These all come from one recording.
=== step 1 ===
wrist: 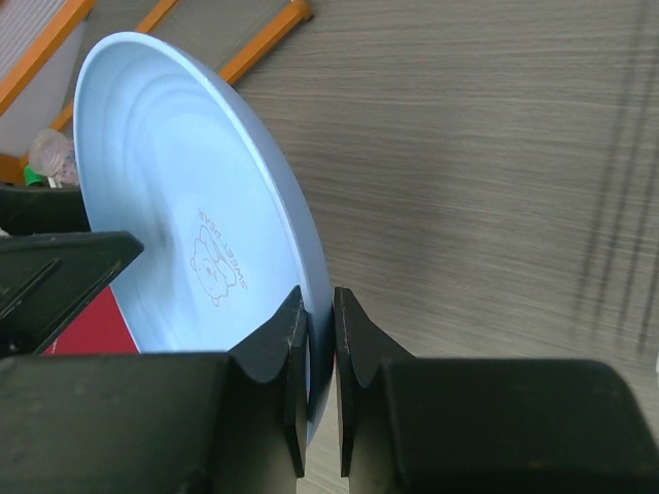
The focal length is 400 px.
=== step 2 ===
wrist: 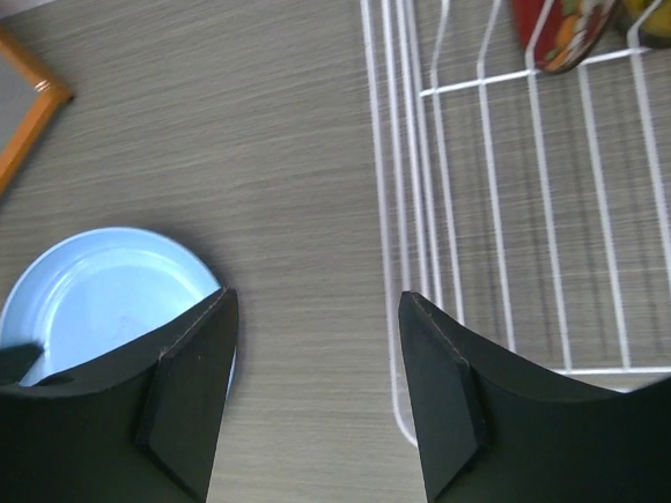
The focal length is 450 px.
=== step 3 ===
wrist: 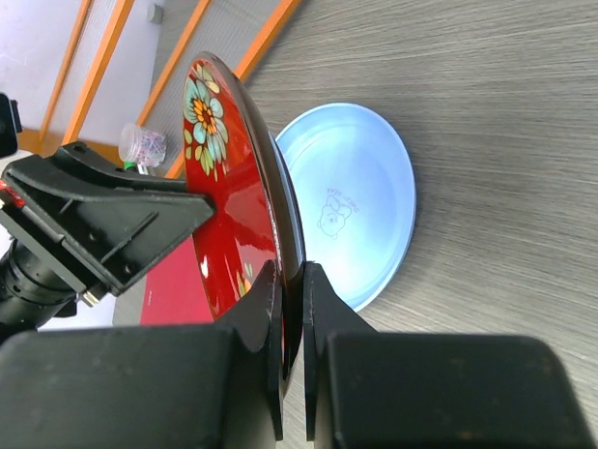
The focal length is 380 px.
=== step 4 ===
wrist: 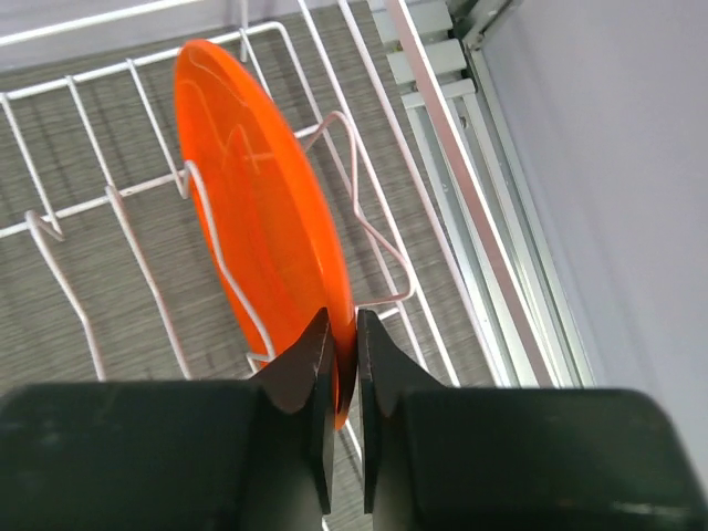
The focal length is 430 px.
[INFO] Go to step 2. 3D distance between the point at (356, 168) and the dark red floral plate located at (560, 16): 161 mm
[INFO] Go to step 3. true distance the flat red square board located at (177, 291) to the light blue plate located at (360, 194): 364 mm
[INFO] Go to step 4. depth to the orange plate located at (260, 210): 185 mm
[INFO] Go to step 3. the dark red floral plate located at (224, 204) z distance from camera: 213 mm
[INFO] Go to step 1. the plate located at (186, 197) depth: 196 mm
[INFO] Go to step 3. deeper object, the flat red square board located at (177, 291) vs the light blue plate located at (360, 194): the flat red square board
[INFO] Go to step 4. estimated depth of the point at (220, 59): 129 mm
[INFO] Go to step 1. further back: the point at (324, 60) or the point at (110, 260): the point at (324, 60)
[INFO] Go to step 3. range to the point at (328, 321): 86 mm
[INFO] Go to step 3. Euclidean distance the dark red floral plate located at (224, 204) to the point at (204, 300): 342 mm
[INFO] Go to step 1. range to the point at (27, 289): 181 mm
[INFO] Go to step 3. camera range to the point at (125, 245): 240 mm
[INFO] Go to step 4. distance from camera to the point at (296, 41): 257 mm
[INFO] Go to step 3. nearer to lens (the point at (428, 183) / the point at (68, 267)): the point at (68, 267)
